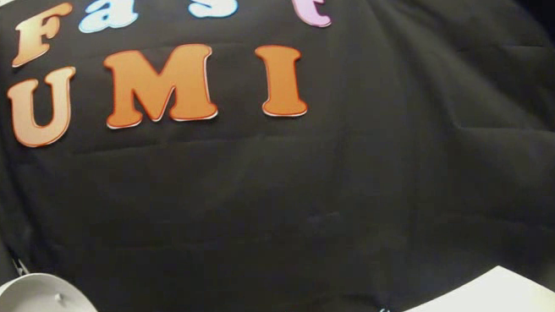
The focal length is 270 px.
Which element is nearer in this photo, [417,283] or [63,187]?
[63,187]

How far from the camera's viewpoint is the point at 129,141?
0.845m

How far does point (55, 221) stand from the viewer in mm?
791

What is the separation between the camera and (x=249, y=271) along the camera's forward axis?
0.989 metres

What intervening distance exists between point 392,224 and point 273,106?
0.764 m

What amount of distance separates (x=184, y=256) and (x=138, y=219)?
0.804ft

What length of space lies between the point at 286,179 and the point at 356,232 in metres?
0.413

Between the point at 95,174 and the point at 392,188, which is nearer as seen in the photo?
the point at 95,174

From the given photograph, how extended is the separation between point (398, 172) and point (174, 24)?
111.9 cm

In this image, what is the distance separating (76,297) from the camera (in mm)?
415

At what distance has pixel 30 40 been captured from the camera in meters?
0.682

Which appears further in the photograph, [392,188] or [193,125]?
[392,188]

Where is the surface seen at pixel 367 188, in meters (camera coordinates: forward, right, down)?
(1.085, 0.379, 0.138)

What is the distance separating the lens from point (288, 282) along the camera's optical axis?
103.4cm

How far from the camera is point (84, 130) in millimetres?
797

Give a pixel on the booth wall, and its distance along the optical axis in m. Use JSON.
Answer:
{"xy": [381, 177], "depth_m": 1.098}

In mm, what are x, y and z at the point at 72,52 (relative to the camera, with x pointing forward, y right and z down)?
(758, -725, -520)

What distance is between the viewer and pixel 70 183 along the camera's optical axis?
2.615 feet
